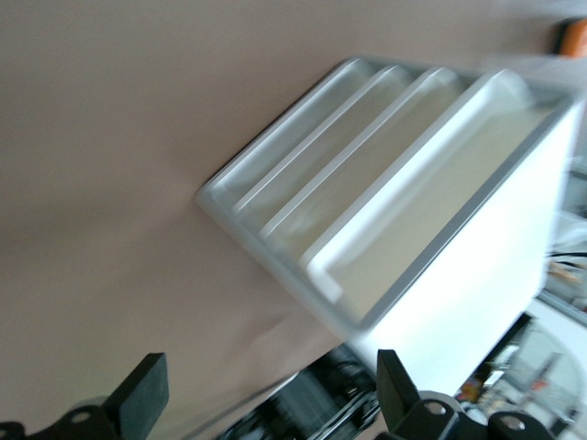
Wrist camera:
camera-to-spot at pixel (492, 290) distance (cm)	41
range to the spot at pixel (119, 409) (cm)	11
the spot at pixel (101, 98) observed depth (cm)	34
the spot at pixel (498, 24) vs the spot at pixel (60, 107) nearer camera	spot at pixel (60, 107)
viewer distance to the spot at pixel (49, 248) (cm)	37
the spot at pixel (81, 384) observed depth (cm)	47
